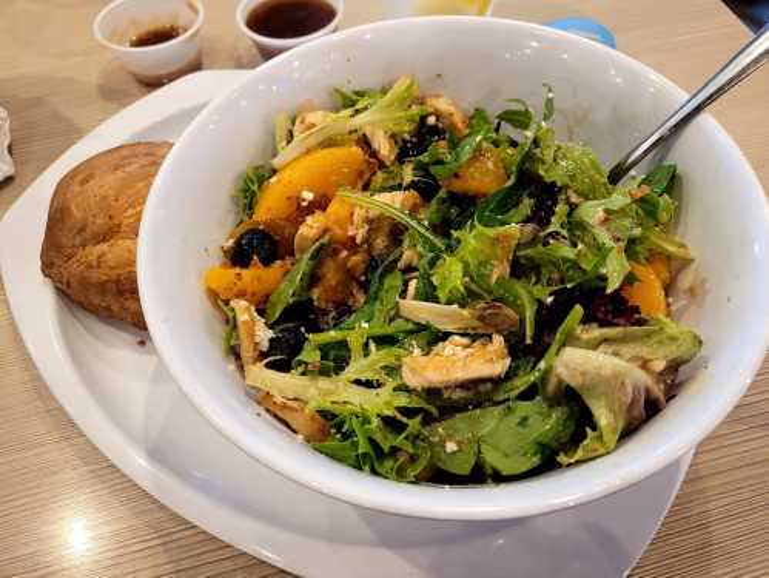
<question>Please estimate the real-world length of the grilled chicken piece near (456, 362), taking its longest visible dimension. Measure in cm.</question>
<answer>3.8 centimeters</answer>
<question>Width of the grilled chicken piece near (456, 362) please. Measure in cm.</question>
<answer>1.7 centimeters</answer>
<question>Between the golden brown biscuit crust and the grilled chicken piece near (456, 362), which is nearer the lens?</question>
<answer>the grilled chicken piece</answer>
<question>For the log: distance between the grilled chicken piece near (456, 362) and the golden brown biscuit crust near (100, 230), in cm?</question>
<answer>20.6 centimeters</answer>
